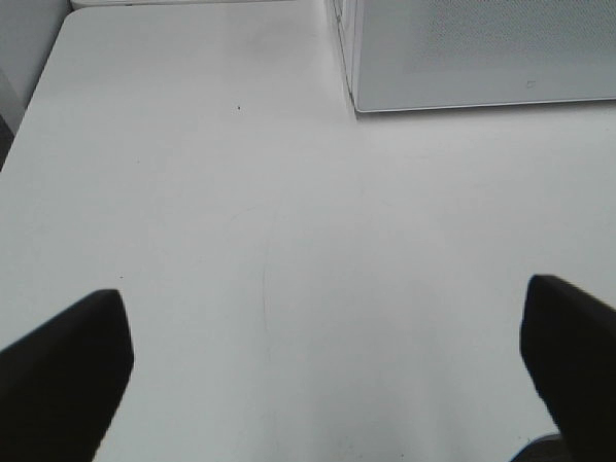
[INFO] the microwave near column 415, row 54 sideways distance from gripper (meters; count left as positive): -0.089
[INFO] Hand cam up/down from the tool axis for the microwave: up
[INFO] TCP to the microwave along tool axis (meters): 0.408
